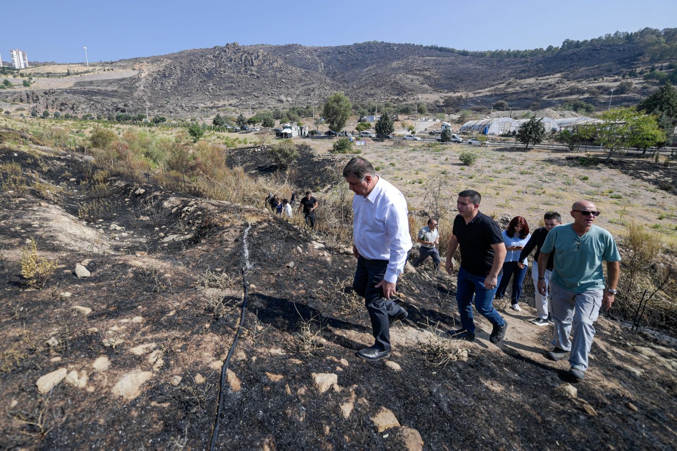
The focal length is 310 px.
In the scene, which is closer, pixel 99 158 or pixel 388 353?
pixel 388 353

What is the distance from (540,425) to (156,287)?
3.39 meters

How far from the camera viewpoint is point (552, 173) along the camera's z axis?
20.7 metres

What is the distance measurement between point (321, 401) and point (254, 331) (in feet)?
2.98

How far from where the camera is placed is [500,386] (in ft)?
8.00

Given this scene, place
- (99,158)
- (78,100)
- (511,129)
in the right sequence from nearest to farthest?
(99,158), (511,129), (78,100)

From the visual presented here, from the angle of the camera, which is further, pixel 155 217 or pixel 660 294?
pixel 155 217

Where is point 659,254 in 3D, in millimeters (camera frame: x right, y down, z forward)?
(8924, 807, 8562)

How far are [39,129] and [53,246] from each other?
2230 cm

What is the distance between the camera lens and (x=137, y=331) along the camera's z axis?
2.42 meters

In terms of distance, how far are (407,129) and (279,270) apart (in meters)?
51.8

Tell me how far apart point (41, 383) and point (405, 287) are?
369 centimetres

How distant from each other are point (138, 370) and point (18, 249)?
9.45ft

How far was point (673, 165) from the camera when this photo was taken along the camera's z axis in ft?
70.4

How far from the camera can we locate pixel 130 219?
6293 mm

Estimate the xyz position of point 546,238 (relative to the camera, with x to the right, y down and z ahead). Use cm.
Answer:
(206, 13, 305)

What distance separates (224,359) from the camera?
7.42 ft

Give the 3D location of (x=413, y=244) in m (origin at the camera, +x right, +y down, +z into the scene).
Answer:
(1.66, 0.42, 6.79)

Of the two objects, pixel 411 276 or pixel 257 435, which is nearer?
pixel 257 435

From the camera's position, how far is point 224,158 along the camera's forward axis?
16250 millimetres

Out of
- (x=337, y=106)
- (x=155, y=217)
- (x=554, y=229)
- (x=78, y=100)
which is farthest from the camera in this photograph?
(x=78, y=100)

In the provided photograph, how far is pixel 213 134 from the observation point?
36438 mm

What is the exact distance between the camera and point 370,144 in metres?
33.5
